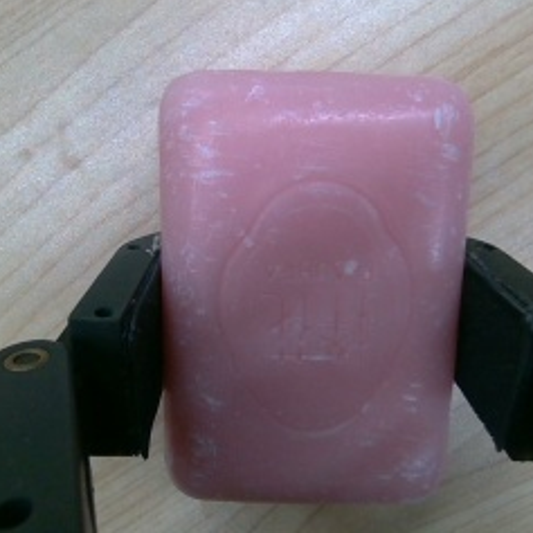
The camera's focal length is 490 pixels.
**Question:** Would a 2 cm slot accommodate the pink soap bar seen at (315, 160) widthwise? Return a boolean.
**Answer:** False

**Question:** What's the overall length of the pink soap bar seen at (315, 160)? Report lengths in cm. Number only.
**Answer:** 6.9

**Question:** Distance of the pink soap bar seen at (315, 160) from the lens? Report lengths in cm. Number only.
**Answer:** 7.2

